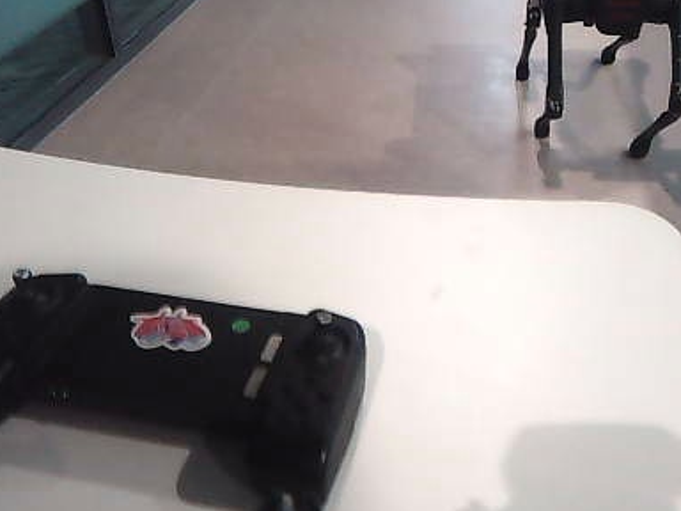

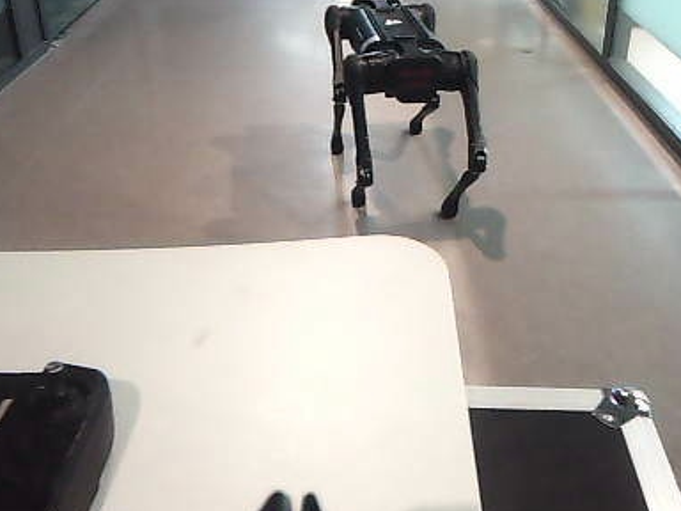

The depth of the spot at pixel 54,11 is three hundred thirty-eight centimetres.
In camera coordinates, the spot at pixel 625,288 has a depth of one hundred seventy-eight centimetres.
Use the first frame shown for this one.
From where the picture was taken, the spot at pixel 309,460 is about thirty-eight centimetres away.
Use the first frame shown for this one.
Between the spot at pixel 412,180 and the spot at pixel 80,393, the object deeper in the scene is the spot at pixel 412,180.
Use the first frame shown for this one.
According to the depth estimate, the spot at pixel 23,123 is two hundred seven centimetres from the camera.
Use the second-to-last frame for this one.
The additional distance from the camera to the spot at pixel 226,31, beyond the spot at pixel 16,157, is two hundred centimetres.
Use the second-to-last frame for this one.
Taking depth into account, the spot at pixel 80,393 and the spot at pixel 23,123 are one hundred eighty-two centimetres apart.
